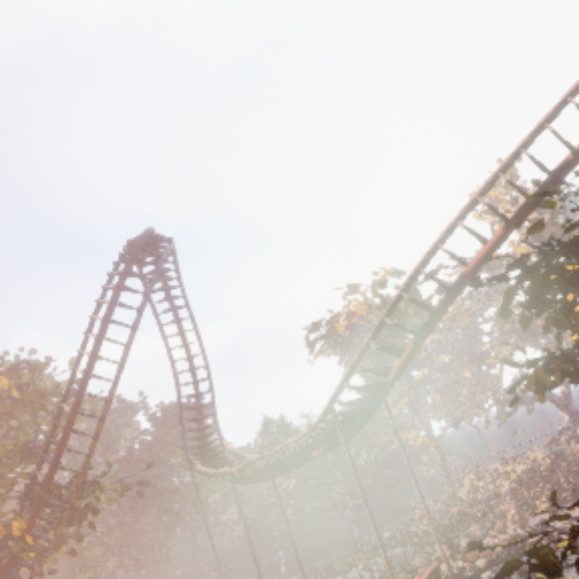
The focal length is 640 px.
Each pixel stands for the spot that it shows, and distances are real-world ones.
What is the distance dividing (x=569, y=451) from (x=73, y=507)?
48.0 m

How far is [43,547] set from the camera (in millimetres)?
33437

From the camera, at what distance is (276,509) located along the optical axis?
2969 inches

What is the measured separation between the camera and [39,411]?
37840 mm

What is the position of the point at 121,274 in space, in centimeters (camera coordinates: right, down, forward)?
(-776, -59, 3173)

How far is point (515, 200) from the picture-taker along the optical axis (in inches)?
3000

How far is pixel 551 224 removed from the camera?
67755 millimetres

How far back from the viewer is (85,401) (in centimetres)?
3635

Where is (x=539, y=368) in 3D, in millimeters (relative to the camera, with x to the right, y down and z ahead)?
(2418, 774, 5900)

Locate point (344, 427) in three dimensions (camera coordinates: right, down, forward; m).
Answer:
(2.29, 5.40, 24.54)

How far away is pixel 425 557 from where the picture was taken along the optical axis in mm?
52633

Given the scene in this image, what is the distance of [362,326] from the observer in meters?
62.0

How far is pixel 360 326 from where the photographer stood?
62.0 m
